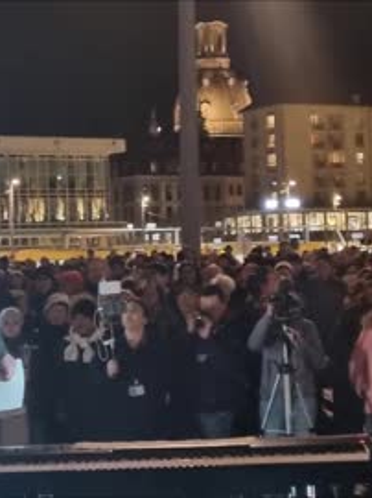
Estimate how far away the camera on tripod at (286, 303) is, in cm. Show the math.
Opposite edges: (285, 279), (285, 322)
Actual size ≈ 36.8 cm
Size in pixels = 322 - 279 = 43 px
Focal length ≈ 1310 px
Distance = focal length × actual size / size in pixels = 1310 × 36.8 / 43 = 1121.1 cm
